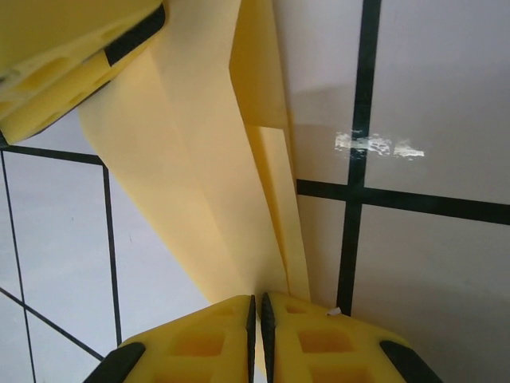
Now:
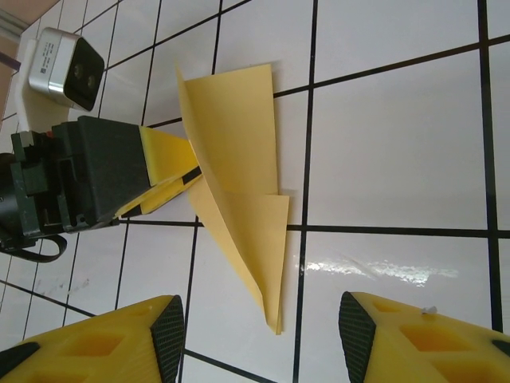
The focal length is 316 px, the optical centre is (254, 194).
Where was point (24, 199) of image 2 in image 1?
out of view
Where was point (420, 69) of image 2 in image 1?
out of view
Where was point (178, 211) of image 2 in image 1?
[70, 132]
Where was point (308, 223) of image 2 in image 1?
[369, 184]
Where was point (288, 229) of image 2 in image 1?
[310, 193]
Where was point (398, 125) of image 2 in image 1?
out of view
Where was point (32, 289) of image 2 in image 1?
out of view
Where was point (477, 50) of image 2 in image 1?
out of view
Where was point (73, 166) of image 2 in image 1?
out of view
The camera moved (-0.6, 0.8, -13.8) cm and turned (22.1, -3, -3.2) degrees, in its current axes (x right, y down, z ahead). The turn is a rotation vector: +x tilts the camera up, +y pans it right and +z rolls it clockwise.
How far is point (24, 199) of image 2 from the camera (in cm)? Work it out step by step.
Match in image 1: out of view, so can't triangulate
Depth by eye: about 16.9 cm
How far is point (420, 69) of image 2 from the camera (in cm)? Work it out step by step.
Match in image 1: out of view, so can't triangulate
Depth by eye: about 18.2 cm
